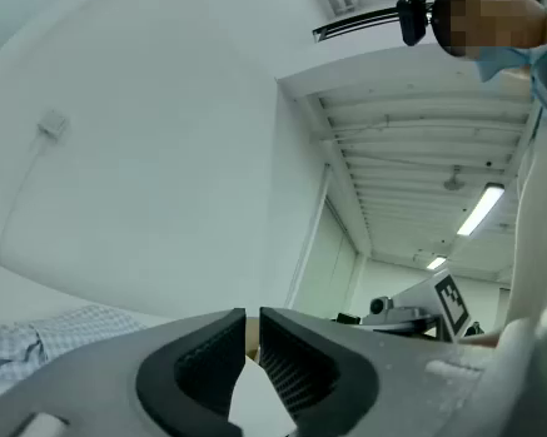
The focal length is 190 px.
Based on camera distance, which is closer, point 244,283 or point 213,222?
point 213,222

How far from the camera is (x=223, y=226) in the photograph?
1.032 metres

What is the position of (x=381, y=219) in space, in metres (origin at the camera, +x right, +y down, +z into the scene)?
(1.964, 0.025, 3.252)

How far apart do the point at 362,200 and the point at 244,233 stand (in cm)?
245.0

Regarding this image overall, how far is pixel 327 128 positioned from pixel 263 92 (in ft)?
2.747

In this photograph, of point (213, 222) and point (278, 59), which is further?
point (278, 59)

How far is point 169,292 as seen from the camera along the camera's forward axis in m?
0.793

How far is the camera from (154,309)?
28.78 inches

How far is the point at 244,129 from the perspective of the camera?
1.080 meters

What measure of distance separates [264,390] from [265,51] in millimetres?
1881

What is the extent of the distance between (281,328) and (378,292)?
16.539 ft

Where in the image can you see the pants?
(48, 339)

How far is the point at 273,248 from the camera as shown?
1.456m

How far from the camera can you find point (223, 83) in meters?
0.909

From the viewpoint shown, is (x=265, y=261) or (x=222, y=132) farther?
(x=265, y=261)

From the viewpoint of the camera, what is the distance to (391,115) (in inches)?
57.77

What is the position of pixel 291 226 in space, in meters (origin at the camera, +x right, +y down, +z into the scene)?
(0.152, 0.065, 1.633)

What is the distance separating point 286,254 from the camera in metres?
1.620
